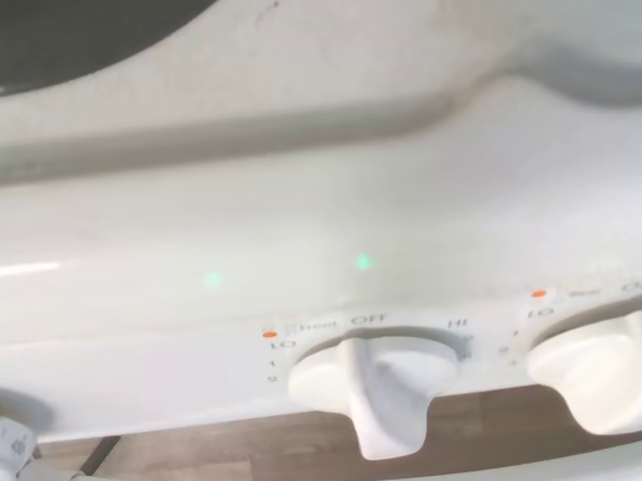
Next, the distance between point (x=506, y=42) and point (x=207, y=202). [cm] Straight line: 7.8 centimetres.
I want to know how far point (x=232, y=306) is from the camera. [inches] Its depth is about 7.0 inches.
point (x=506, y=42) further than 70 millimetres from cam Yes
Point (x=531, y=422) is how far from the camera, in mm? It's 1085 millimetres away.
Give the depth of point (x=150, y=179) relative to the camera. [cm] I'd say 16.1 centimetres.
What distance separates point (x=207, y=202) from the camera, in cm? Estimated at 16.1 centimetres.
